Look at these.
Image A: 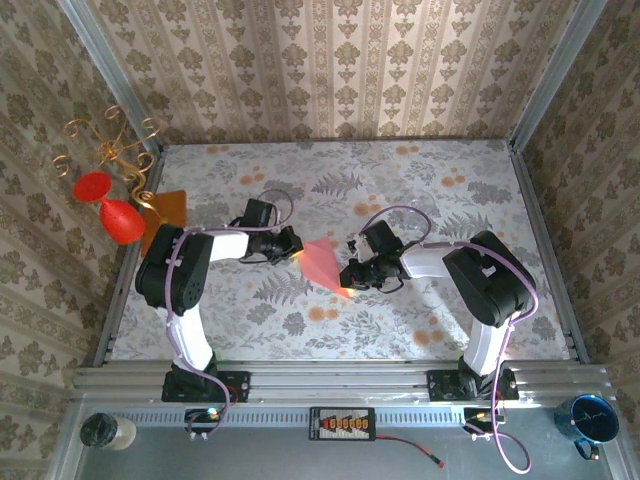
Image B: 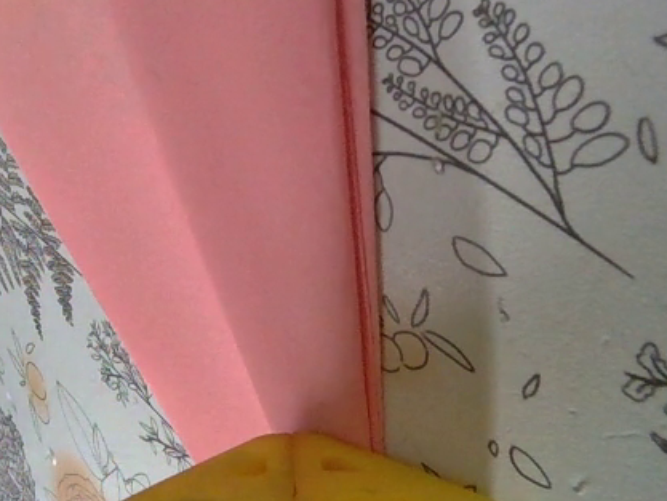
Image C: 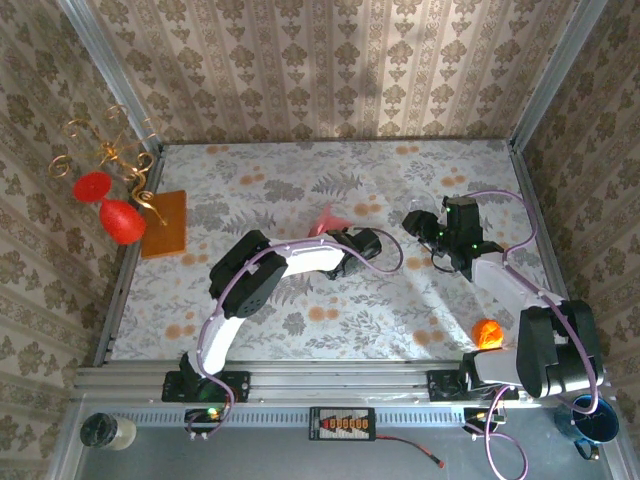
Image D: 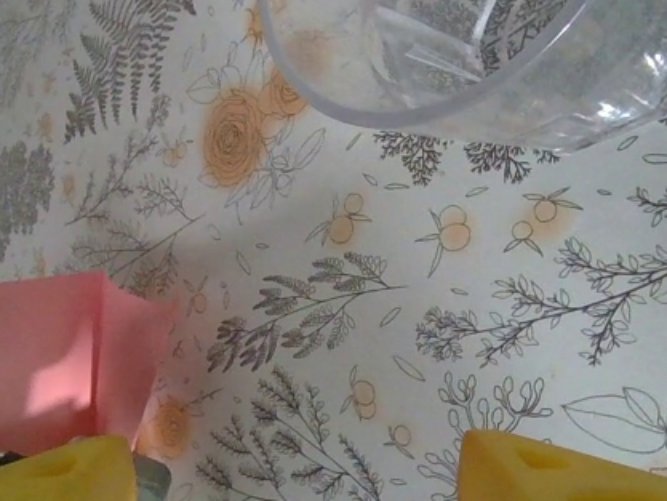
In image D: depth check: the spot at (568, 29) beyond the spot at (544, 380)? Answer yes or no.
no
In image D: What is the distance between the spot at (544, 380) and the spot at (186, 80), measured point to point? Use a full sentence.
The direct distance between the spot at (544, 380) and the spot at (186, 80) works out to 21.6 centimeters.
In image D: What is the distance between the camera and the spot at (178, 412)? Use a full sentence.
Along the camera's viewing axis, the spot at (178, 412) is 29.8 centimeters out.
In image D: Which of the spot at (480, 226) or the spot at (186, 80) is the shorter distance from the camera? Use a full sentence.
Of the spot at (480, 226) and the spot at (186, 80), the lower depth value goes to the spot at (480, 226).
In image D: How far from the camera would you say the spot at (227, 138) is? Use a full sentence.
The spot at (227, 138) lies at roughly 28.2 centimeters from the camera.
